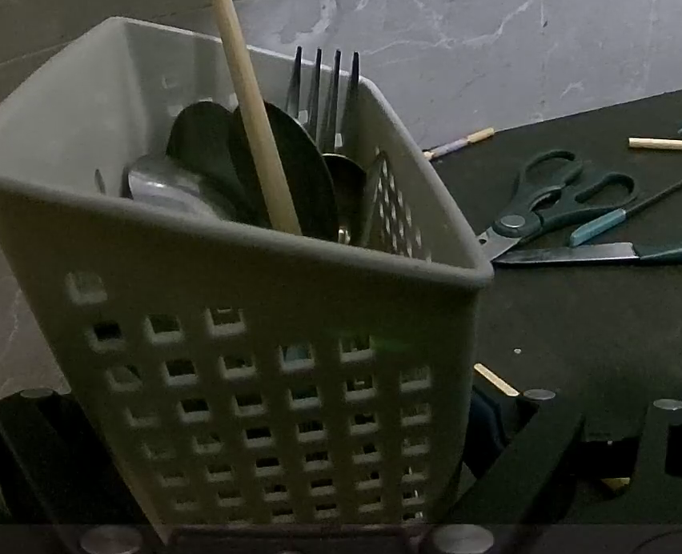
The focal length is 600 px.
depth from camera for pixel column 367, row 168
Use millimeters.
175 mm

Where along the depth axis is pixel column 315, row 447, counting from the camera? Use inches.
4.1 in

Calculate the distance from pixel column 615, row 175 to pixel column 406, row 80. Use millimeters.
172 mm

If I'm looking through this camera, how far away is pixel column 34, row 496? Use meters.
0.070 m

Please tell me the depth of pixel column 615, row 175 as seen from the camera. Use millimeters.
389 mm

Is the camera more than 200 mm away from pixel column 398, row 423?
no

